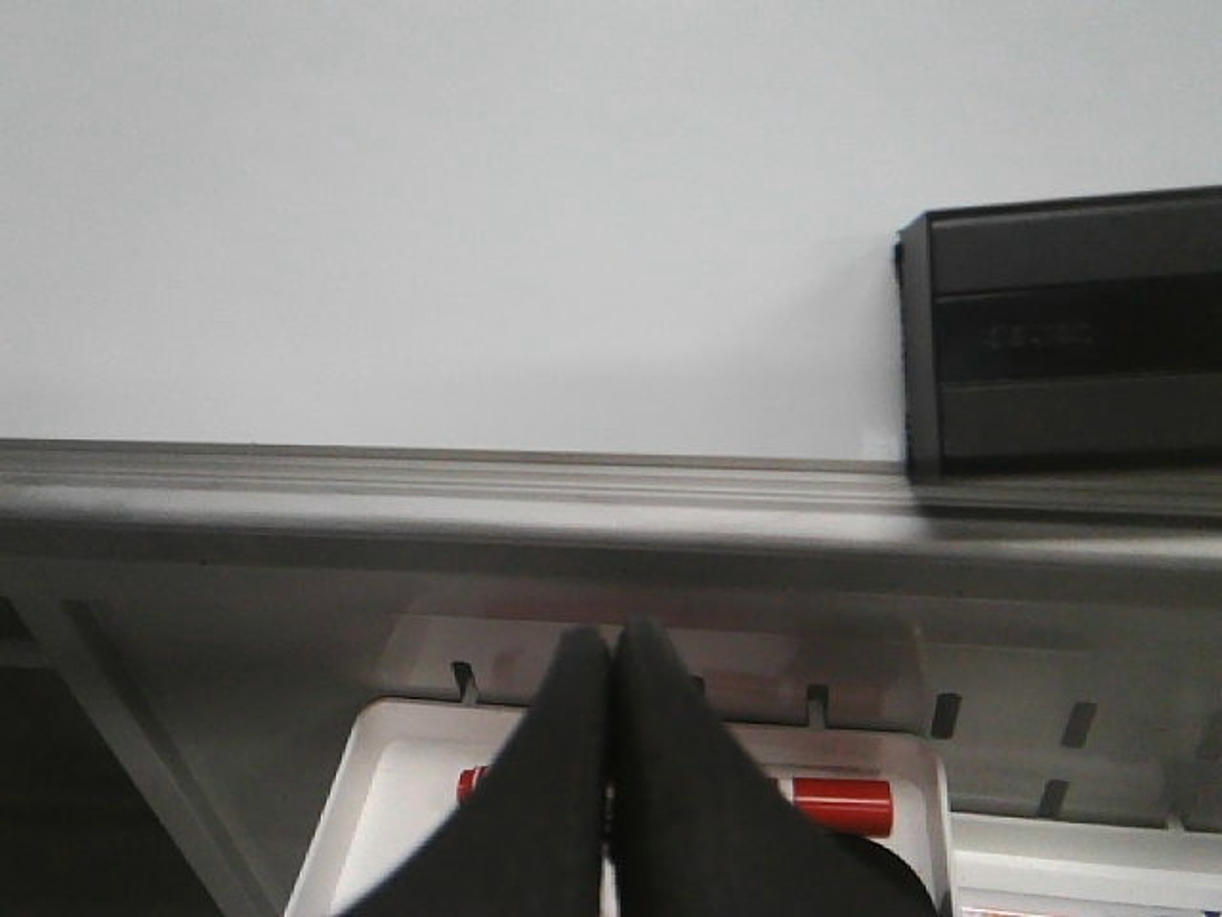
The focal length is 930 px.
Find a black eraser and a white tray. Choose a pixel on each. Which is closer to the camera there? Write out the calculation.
Black eraser: at (1060, 352), depth ~ 16.8 cm
White tray: at (411, 767), depth ~ 33.0 cm
Compare the depths: 16.8 < 33.0
Closer to the camera: black eraser
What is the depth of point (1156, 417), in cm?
16.3
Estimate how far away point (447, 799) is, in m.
0.32
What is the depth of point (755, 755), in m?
0.32
